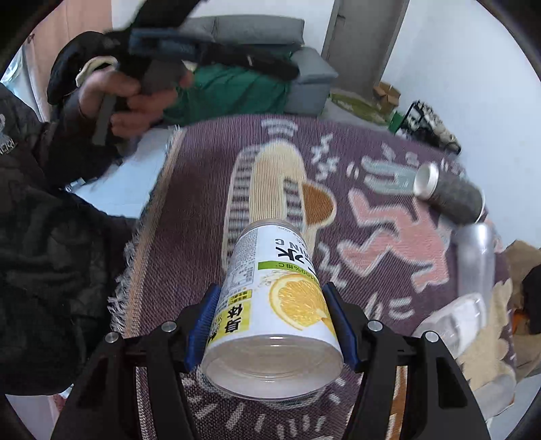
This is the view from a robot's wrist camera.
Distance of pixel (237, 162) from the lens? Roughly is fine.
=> ~0.28 metres
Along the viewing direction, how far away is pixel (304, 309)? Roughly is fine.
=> ~0.08 metres
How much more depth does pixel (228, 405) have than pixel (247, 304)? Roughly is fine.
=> ~0.06 metres
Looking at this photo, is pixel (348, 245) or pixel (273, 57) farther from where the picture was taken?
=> Pixel (348, 245)
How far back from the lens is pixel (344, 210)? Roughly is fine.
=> ~0.26 metres
